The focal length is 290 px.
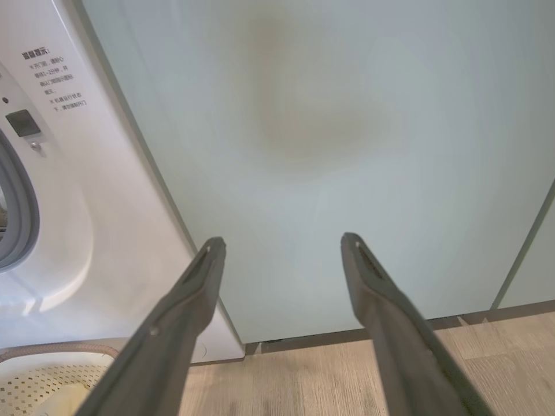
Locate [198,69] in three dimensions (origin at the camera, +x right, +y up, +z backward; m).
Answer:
(-0.061, 0.108, -0.220)

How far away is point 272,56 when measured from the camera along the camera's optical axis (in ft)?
0.709

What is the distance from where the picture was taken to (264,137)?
0.256 meters

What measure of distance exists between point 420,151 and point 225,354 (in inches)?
18.19

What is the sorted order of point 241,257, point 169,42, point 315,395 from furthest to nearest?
1. point 315,395
2. point 241,257
3. point 169,42

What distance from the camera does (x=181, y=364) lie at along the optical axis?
0.071 metres

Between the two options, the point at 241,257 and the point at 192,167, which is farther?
the point at 241,257

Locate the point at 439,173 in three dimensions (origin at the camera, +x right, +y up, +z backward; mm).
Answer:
(169, 35, -287)

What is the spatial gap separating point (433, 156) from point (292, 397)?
17.68 inches

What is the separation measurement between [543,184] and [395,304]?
35.6 centimetres

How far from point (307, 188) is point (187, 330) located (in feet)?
0.754

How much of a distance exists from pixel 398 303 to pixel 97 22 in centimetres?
25.8

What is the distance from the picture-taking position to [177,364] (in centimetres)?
6.9

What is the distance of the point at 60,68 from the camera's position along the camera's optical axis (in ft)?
0.707

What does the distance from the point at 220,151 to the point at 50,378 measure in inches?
21.90

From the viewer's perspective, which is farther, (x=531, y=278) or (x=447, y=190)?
(x=531, y=278)

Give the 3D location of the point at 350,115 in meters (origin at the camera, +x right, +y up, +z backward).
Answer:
(0.064, 0.081, -0.246)

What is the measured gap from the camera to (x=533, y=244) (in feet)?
1.181

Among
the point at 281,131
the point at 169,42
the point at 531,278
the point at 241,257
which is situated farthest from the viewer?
the point at 531,278

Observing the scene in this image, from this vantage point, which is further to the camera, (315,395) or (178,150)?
(315,395)

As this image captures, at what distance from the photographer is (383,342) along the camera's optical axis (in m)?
0.072

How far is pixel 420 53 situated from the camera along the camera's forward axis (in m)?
0.218

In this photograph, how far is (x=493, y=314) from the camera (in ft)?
1.752
